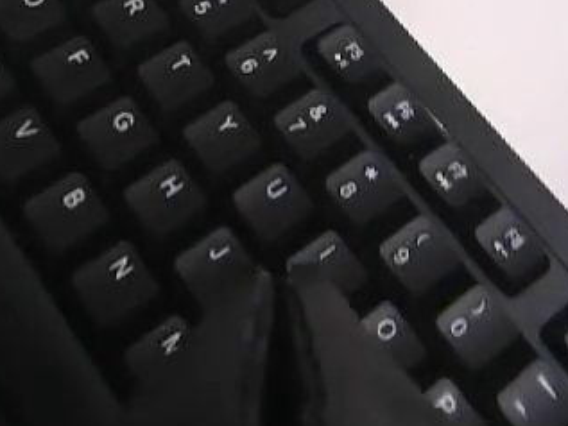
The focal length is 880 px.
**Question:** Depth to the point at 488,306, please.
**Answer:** ~0.196 meters

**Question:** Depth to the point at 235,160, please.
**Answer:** ~0.200 meters

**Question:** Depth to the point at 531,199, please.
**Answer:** ~0.210 meters

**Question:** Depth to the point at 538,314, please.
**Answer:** ~0.201 meters

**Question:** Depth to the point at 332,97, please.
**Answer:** ~0.212 meters

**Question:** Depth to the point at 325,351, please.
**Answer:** ~0.092 meters

